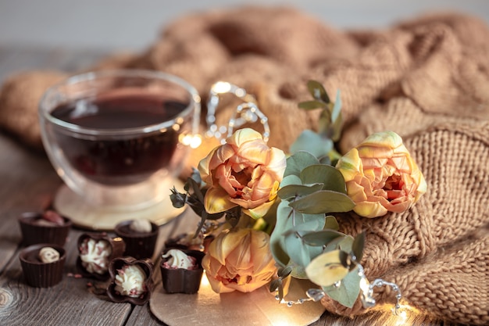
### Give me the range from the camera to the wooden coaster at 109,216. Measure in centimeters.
62.6 cm

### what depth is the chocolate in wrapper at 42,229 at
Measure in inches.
23.2 in

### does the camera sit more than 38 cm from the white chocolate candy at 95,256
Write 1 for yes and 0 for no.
1

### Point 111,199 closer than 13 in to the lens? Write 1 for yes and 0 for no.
0

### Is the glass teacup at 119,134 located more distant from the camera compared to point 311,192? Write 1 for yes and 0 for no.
1

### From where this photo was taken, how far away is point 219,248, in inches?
20.7 in

